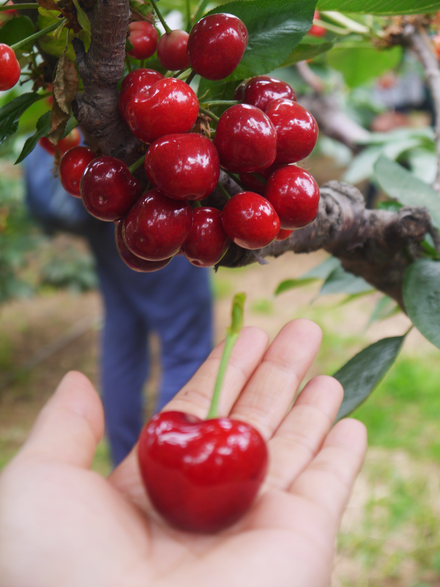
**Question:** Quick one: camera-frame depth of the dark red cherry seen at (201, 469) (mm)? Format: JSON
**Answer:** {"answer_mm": 164}

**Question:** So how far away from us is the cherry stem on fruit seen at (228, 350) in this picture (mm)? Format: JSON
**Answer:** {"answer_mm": 184}

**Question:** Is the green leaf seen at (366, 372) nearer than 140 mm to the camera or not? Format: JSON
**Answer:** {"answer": false}

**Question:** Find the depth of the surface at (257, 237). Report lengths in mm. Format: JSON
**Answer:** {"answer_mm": 173}

